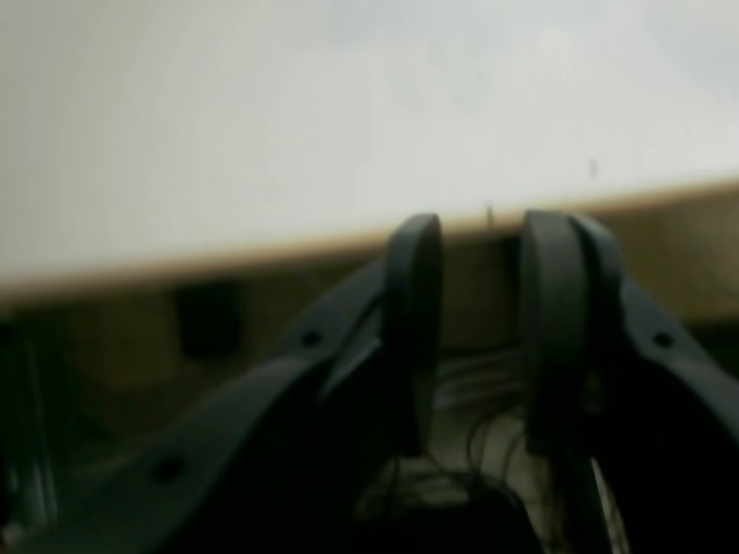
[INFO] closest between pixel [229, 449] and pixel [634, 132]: pixel [229, 449]
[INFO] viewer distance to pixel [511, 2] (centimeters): 18.0
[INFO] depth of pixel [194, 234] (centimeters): 18.4
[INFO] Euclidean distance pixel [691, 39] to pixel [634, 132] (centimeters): 3.8
